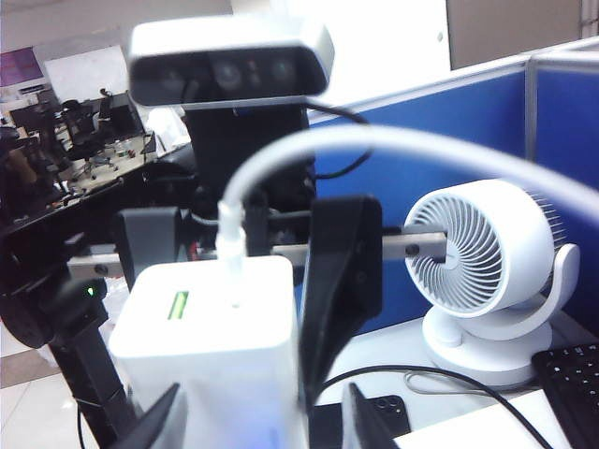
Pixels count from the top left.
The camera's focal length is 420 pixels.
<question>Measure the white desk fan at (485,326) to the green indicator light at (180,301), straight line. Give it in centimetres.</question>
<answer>65.9 centimetres</answer>
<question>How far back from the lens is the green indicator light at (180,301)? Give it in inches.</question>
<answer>4.4 inches</answer>
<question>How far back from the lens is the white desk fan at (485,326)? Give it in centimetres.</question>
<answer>67.2 centimetres</answer>
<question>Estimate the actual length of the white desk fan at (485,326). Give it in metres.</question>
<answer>0.305 metres</answer>
